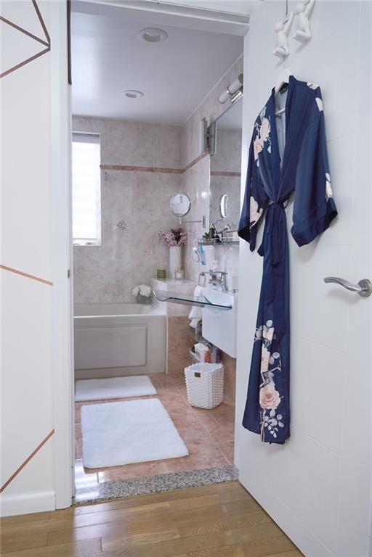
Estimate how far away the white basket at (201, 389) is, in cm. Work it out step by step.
Edges: (204, 362), (204, 409)
Physical size ≈ 33.9 cm
Size in pixels = 409 − 362 = 47 px
Focal length ≈ 410 px
Distance = focal length × physical size / size in pixels = 410 × 33.9 / 47 = 295.7 cm
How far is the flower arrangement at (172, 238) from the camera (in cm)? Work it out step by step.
Edges: (159, 239), (187, 236)
Physical size ≈ 30.5 cm
Size in pixels = √((187 − 159)² + (239 − 236)²) = 28 px
Distance = focal length × physical size / size in pixels = 410 × 30.5 / 28 = 446.6 cm
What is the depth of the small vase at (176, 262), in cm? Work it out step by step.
Edges: (175, 245), (175, 278)
Physical size ≈ 35.4 cm
Size in pixels = 278 − 245 = 33 px
Distance = focal length × physical size / size in pixels = 410 × 35.4 / 33 = 439.8 cm
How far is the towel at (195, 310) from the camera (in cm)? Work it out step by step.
Edges: (197, 285), (194, 329)
Physical size ≈ 36.0 cm
Size in pixels = √((197 − 194)² + (329 − 285)²) = 44 px
Distance = focal length × physical size / size in pixels = 410 × 36.0 / 44 = 335.5 cm
